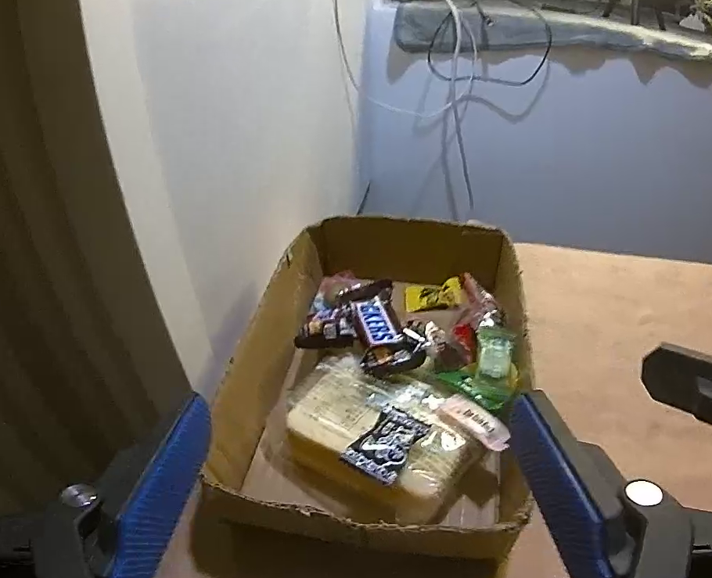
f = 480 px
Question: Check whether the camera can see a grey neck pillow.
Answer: No.

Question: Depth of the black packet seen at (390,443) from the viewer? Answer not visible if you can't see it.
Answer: Around 22.7 cm.

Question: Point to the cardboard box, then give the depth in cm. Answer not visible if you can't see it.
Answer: (246,375), 27.8 cm

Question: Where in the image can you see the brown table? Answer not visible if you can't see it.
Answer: (605,375)

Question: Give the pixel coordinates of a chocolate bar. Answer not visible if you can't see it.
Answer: (376,326)

